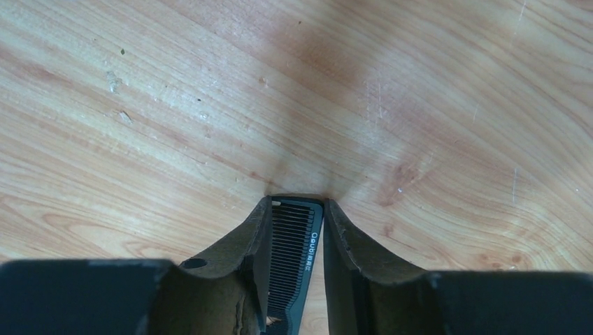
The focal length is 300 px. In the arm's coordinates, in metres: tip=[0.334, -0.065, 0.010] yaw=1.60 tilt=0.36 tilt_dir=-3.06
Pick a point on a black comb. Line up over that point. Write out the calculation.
Black comb: pixel (297, 212)
Spot straight below the gripper: (299, 205)
Gap right in the picture ≈ -0.001 m
Gap up in the picture ≈ -0.003 m
Picture right, in the arm's axes = (cos(yaw), sin(yaw)) = (cos(1.60), sin(1.60)) = (-0.029, 1.000)
Picture up, in the arm's axes = (-sin(yaw), cos(yaw)) = (-1.000, -0.029)
Move = gap right × picture right + gap up × picture up = -0.001 × (-0.029, 1.000) + (-0.003) × (-1.000, -0.029) = (0.003, -0.001) m
Goal = tip + move = (0.334, -0.065) + (0.003, -0.001) = (0.337, -0.066) m
Length of the move = √(0.003² + (-0.001)²) = 0.003 m
Lined up already (within 0.02 m)? 0.003 < 0.02, so yes
